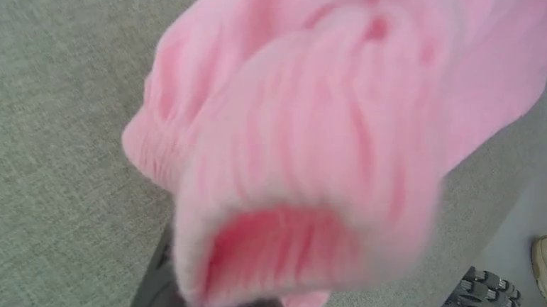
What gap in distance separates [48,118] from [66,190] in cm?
3.2

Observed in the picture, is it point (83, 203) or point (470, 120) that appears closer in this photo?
point (83, 203)

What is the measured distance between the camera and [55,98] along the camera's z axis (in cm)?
14.0

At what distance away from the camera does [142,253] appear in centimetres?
14.6

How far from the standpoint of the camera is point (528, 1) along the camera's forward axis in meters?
0.229

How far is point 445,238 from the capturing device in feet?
0.828

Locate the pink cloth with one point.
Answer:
(334, 93)

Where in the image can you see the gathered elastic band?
(263, 250)

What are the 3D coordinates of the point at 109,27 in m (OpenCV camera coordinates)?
(-0.078, -0.061, 0.159)

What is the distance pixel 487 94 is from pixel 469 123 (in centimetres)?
2.2

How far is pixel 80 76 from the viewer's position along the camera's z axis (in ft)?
0.483

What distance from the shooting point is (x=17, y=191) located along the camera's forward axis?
0.413ft

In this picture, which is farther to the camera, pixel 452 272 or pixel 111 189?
pixel 452 272

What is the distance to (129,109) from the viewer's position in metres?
0.154

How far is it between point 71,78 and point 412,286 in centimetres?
23.0

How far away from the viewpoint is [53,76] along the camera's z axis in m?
0.142

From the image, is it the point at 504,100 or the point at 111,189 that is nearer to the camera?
the point at 111,189

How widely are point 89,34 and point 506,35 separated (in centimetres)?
22.9

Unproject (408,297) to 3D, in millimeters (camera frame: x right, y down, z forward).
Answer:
(84, 91, 231)
